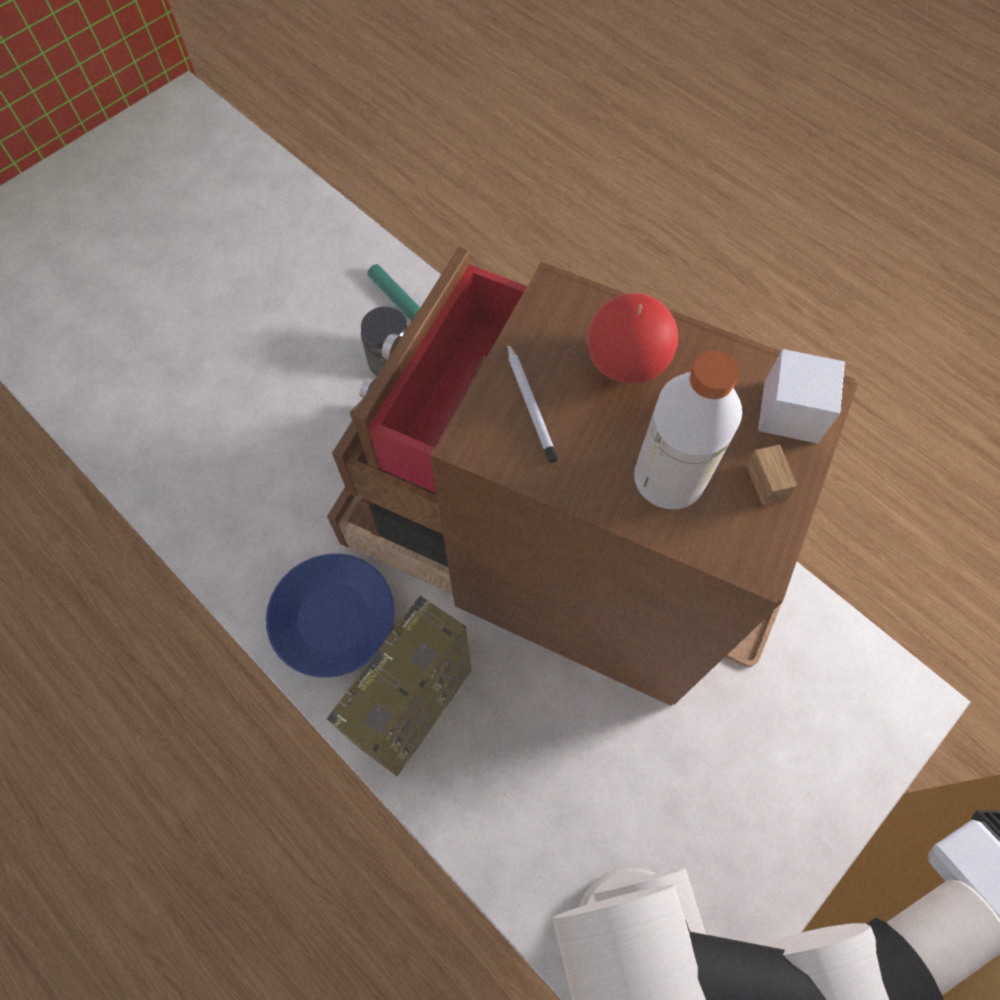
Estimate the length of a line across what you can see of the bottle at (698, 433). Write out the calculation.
Physical size: about 5.7 cm
Endpoints: (654, 410), (726, 447)
Apparent size = sqrt((726 - 654)^2 + (447 - 410)^2) = 81 px
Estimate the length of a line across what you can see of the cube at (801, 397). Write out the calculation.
Physical size: about 6.9 cm
Endpoints: (794, 437), (810, 355)
Apparent size = sqrt((810 - 794)^2 + (437 - 355)^2) = 84 px
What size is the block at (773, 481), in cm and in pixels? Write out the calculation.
Physical size: about 4.4 cm
Endpoints: (761, 449), (781, 500)
Apparent size = sqrt((781 - 761)^2 + (500 - 449)^2) = 55 px
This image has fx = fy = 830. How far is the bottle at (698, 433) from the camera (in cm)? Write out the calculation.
Distance = focal length * physical size / apparent size = 830 * 5.7 / 81 = 58.4 cm
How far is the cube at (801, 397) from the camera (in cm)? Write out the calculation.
Distance = focal length * physical size / apparent size = 830 * 6.9 / 84 = 68.2 cm
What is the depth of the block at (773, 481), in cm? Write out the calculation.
Distance = focal length * physical size / apparent size = 830 * 4.4 / 55 = 66.4 cm
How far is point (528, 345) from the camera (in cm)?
74.5
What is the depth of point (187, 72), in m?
1.51
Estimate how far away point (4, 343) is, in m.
1.26
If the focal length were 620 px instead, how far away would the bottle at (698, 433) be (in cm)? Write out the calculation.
Distance = focal length * physical size / apparent size = 620 * 5.7 / 81 = 43.6 cm
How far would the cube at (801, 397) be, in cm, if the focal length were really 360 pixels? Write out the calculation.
Distance = focal length * physical size / apparent size = 360 * 6.9 / 84 = 29.6 cm
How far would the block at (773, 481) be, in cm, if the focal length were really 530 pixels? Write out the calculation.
Distance = focal length * physical size / apparent size = 530 * 4.4 / 55 = 42.4 cm
